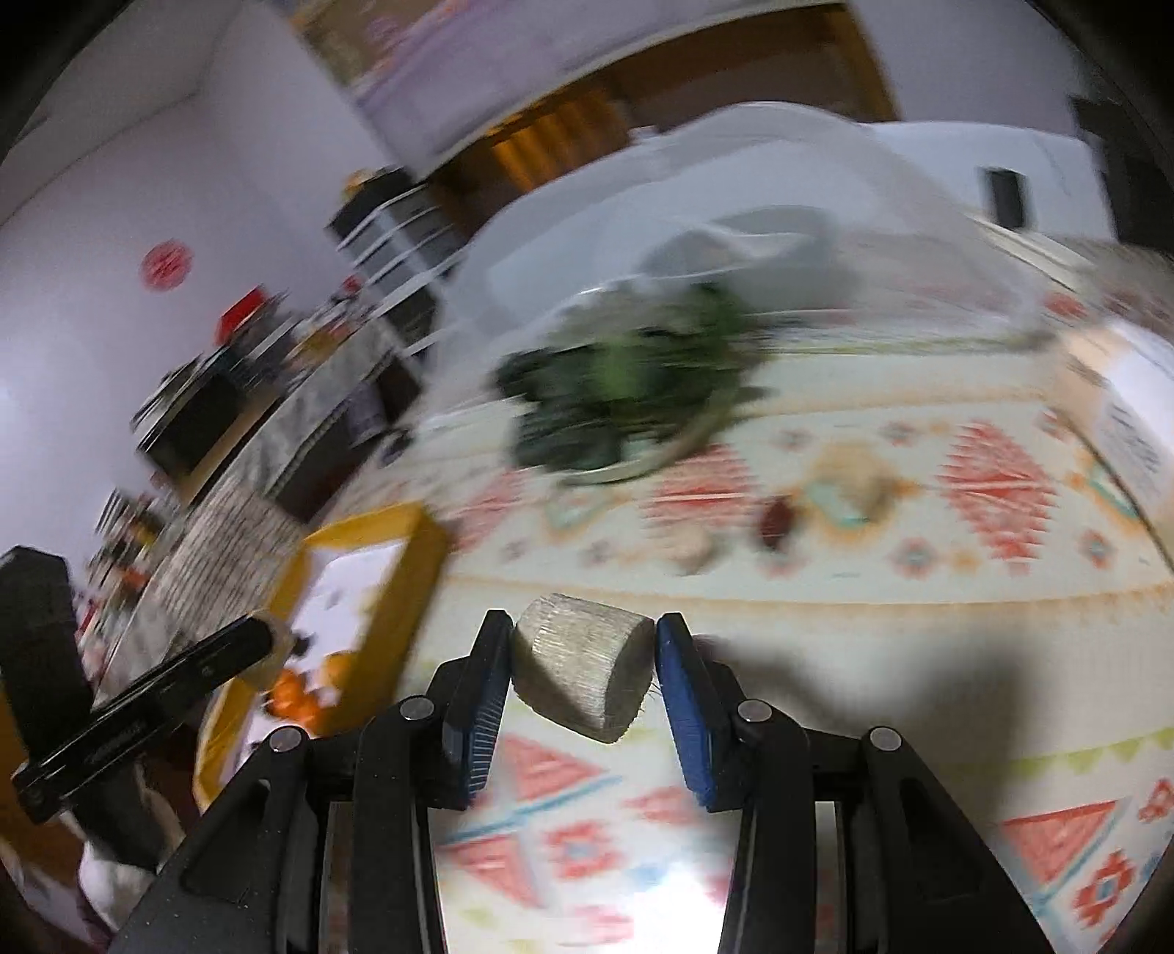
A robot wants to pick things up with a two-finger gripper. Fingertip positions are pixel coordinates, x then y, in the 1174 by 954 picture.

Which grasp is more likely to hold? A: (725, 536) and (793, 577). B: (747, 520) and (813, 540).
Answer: B

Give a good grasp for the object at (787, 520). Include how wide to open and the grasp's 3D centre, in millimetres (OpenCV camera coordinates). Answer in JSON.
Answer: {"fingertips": [[752, 517], [806, 541]], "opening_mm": 35, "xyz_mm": [102, 12, 215]}

